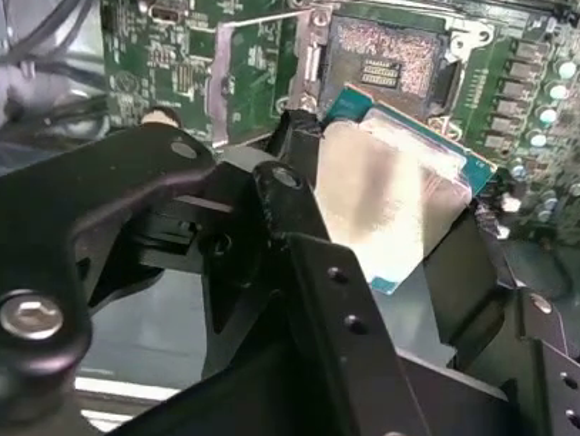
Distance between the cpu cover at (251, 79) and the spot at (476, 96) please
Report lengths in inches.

The distance of the cpu cover at (251, 79) from the spot at (476, 96) is about 4.7 inches.

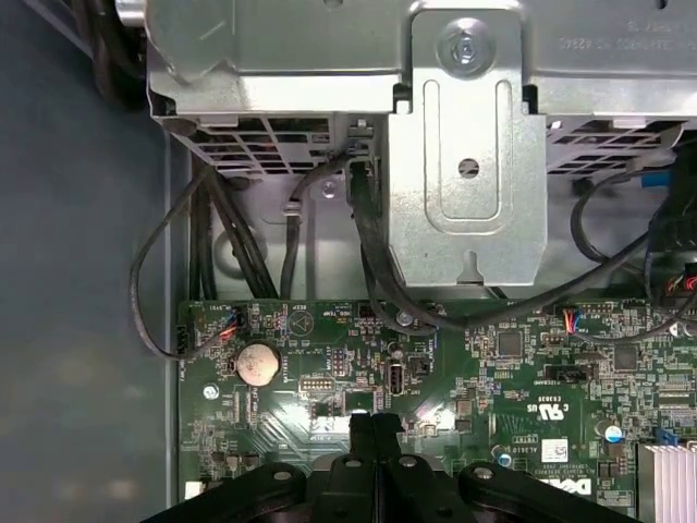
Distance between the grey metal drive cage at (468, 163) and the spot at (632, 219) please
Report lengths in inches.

The distance of the grey metal drive cage at (468, 163) from the spot at (632, 219) is about 5.9 inches.

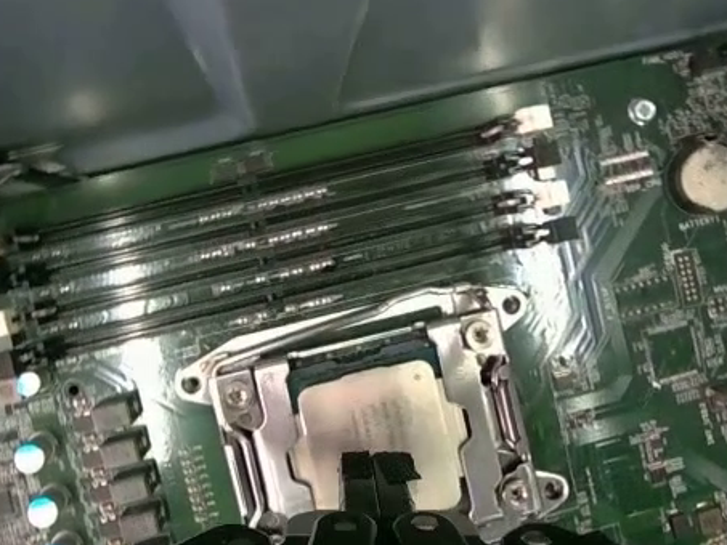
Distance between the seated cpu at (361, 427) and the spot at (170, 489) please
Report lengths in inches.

The distance of the seated cpu at (361, 427) from the spot at (170, 489) is about 2.2 inches.

